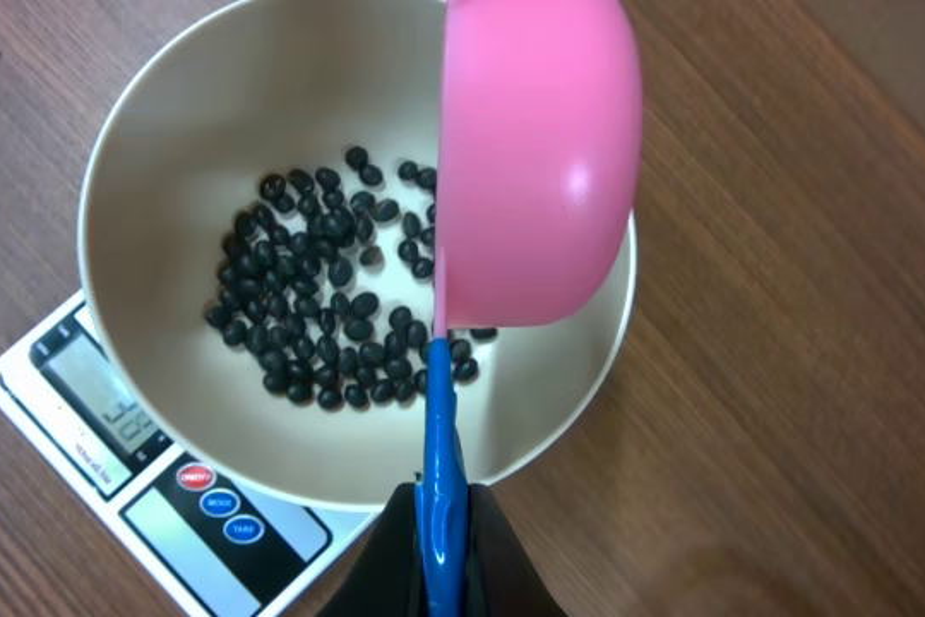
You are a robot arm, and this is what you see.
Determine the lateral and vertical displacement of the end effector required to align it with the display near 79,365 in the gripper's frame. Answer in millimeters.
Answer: Left by 148 millimeters, down by 43 millimeters
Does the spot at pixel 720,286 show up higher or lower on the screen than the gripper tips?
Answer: Higher
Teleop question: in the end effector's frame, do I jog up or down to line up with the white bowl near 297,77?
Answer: Up
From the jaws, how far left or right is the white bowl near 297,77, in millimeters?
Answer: Left by 55 millimeters
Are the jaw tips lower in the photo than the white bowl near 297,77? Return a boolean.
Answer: True
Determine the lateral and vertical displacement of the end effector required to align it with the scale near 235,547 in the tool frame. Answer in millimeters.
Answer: Left by 84 millimeters, down by 107 millimeters
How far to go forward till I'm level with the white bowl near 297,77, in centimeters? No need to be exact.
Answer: 15 centimeters
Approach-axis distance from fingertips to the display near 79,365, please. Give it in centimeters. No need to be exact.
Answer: 12 centimeters
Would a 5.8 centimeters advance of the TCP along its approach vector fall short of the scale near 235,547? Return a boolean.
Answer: True
